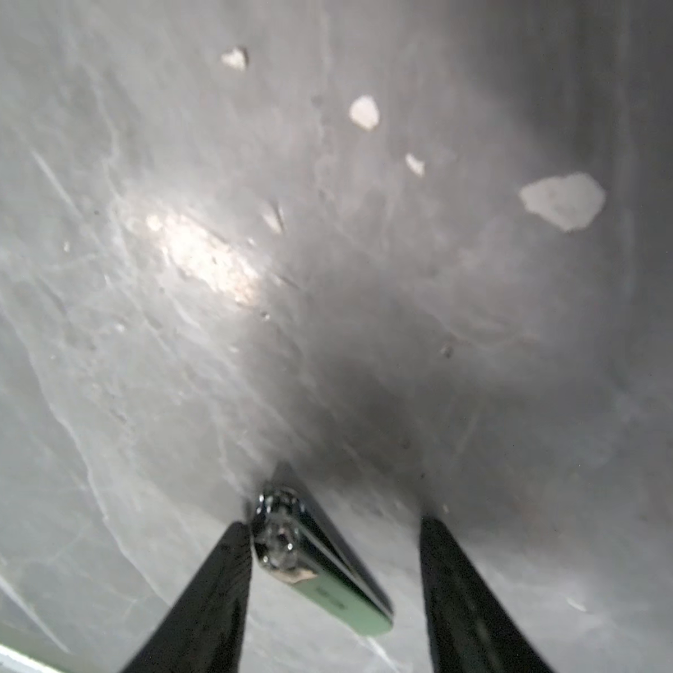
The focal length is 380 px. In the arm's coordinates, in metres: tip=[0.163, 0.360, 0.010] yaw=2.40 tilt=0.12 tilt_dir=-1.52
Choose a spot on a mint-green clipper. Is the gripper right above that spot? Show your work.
Mint-green clipper: pixel (322, 570)
Where the gripper would land: (317, 546)
Offset right in the picture ≈ 0.001 m
Offset up in the picture ≈ -0.002 m
Picture right, in the arm's axes = (cos(yaw), sin(yaw)) = (cos(2.40), sin(2.40)) = (-0.737, 0.675)
Picture up, in the arm's axes = (-sin(yaw), cos(yaw)) = (-0.675, -0.737)
Move = offset right × picture right + offset up × picture up = 0.001 × (-0.737, 0.675) + (-0.002) × (-0.675, -0.737) = (0.001, 0.002) m
Goal = tip + move = (0.163, 0.360) + (0.001, 0.002) = (0.164, 0.362) m
Length of the move = √(0.001² + 0.002²) = 0.002 m
Lined up (within 0.02 m)? 0.002 < 0.02, so yes
